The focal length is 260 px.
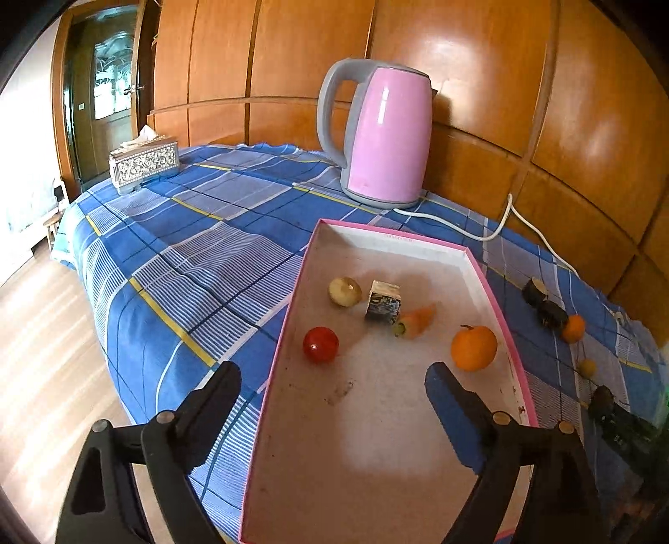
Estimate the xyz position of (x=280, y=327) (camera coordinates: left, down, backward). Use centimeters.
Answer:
(4.1, 2.9, -20.1)

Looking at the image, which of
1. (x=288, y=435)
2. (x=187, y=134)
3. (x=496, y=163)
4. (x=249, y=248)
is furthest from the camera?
(x=187, y=134)

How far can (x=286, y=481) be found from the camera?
11.9 cm

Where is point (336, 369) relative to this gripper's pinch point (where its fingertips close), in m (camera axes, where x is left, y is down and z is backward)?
(-0.004, 0.022, -0.050)

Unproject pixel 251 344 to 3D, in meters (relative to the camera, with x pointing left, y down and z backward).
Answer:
(0.061, 0.040, -0.187)

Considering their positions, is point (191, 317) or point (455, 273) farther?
point (455, 273)

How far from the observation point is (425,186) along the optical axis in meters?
0.52

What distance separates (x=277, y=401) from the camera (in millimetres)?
151

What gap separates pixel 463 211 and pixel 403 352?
1.261 feet

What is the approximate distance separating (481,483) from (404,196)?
40.9 centimetres

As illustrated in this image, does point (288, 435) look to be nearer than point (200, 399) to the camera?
No

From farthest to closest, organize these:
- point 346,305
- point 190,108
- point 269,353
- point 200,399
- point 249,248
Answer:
point 190,108, point 249,248, point 346,305, point 269,353, point 200,399

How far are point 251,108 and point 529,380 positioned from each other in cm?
89.0

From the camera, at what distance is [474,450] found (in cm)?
6.0

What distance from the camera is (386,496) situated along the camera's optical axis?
0.380 feet

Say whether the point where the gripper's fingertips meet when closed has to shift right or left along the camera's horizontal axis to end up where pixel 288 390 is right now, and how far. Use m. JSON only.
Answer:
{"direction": "left", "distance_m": 0.029}

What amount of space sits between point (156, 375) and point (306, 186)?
387 millimetres

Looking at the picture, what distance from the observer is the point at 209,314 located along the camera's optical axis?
0.20 m

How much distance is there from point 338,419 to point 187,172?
0.60m

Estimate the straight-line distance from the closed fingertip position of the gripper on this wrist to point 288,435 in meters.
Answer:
0.06

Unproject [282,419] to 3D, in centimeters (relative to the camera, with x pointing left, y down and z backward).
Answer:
(3.2, 8.1, -14.8)

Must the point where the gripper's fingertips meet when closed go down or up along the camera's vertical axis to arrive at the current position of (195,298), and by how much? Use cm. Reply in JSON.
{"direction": "up", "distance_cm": 2.9}

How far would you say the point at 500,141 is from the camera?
37.2 cm

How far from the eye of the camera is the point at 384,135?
0.33m

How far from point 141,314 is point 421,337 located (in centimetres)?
26.0

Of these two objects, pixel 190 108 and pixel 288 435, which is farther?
pixel 190 108

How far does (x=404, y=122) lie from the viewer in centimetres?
30.9
